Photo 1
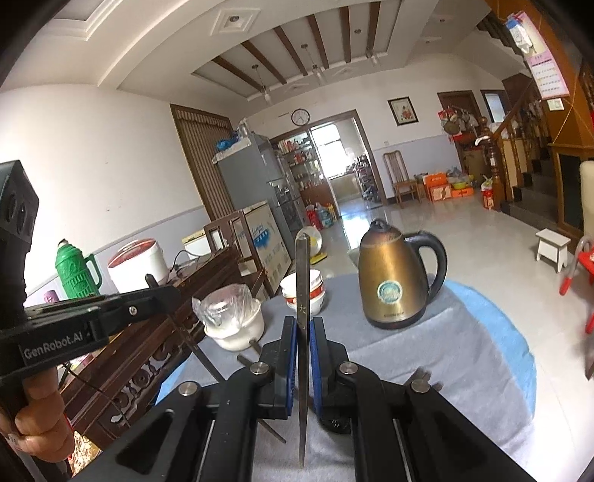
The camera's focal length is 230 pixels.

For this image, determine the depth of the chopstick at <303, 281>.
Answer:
Somewhere near 10.1 cm.
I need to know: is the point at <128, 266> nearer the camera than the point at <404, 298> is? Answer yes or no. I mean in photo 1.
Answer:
no
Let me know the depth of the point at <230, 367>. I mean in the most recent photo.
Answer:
That's 53.0 cm.
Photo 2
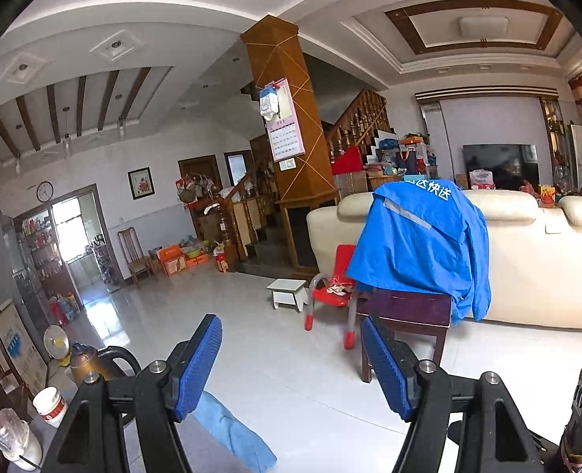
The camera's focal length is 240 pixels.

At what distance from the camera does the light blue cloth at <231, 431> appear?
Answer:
It's 37.2 cm away.
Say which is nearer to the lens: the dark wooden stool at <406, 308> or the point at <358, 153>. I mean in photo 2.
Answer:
The dark wooden stool at <406, 308> is the nearer one.
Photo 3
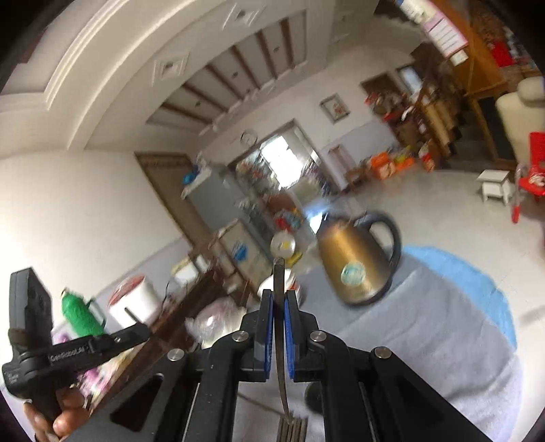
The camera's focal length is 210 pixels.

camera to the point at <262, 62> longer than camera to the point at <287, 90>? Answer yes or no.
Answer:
no
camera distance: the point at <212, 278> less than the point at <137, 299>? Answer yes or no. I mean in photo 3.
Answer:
no
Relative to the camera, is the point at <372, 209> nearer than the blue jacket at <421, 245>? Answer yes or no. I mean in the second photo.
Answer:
no
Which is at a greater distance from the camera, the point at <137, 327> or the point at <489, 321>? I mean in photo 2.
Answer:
The more distant is the point at <137, 327>.
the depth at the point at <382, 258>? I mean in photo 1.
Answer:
44.7 cm, roughly.
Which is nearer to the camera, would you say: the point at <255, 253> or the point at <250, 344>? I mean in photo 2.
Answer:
Going with the point at <250, 344>.
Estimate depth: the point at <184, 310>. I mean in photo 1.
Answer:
Roughly 72.4 cm from the viewpoint.
